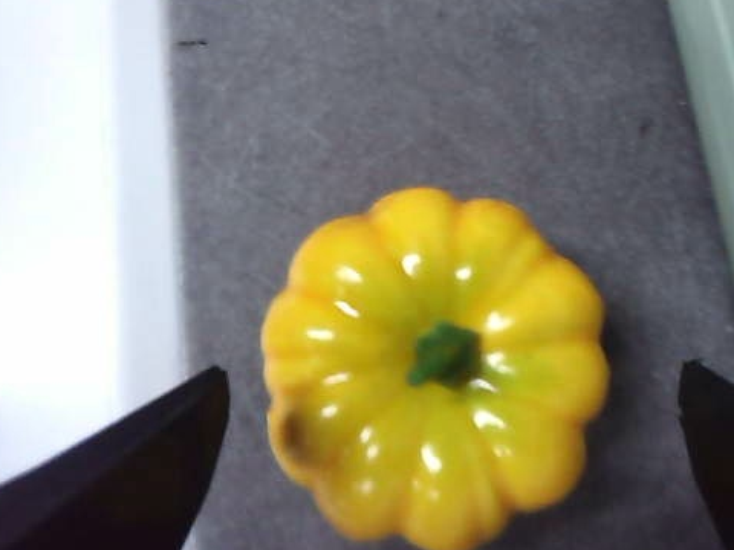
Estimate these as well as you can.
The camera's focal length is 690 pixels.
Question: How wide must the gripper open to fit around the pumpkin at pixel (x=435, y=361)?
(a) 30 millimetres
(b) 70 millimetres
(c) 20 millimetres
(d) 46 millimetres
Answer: (b) 70 millimetres

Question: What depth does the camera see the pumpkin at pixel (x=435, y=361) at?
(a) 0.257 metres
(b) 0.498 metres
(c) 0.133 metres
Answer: (c) 0.133 metres

